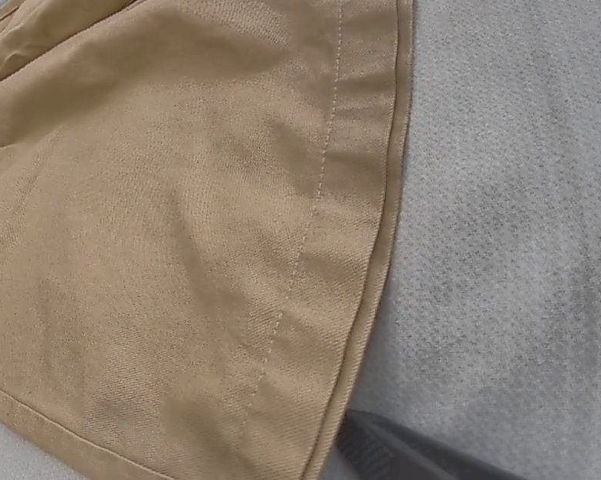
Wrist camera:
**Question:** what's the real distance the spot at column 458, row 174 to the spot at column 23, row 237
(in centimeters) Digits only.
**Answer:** 17.5

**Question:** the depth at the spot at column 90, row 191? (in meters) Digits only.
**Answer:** 0.148

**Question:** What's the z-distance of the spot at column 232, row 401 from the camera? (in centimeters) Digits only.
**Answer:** 9.6

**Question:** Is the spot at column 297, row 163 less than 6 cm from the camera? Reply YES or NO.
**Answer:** NO

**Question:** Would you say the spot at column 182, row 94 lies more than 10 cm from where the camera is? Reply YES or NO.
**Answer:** YES

